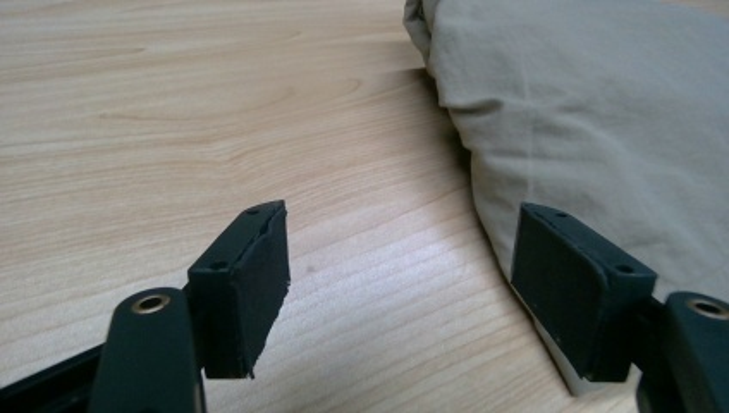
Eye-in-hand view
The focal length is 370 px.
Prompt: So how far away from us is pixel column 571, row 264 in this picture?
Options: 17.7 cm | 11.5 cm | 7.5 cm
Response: 7.5 cm

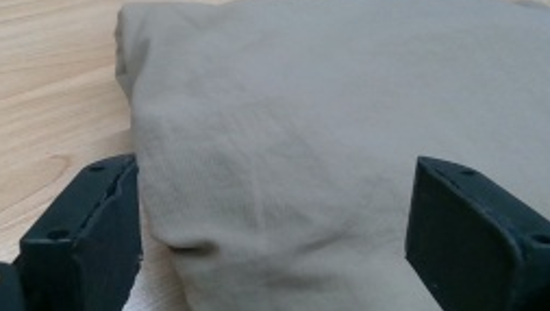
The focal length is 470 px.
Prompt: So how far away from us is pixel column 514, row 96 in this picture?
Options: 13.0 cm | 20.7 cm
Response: 20.7 cm

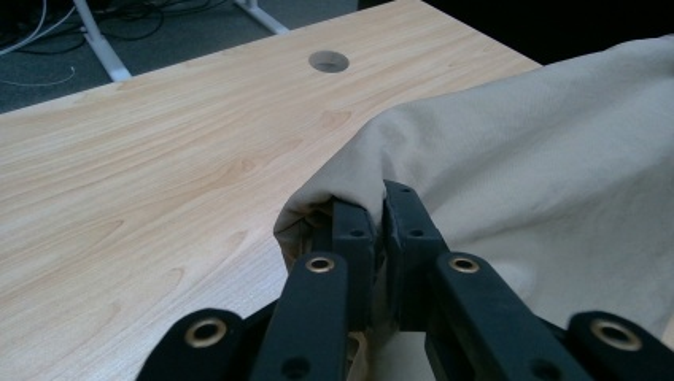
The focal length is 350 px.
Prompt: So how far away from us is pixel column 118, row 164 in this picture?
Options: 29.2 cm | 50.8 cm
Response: 29.2 cm

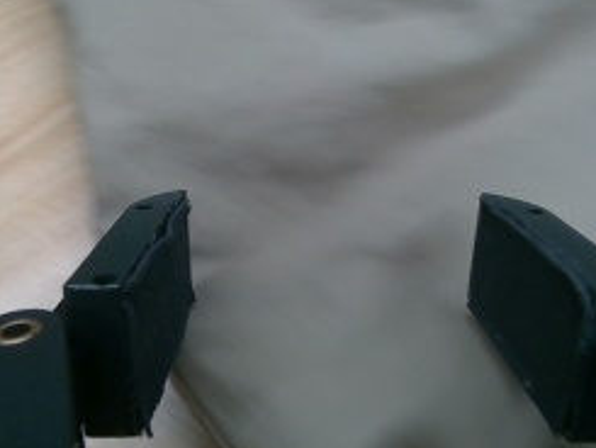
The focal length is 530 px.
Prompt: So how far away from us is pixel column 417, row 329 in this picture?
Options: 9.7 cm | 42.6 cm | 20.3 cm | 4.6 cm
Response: 9.7 cm

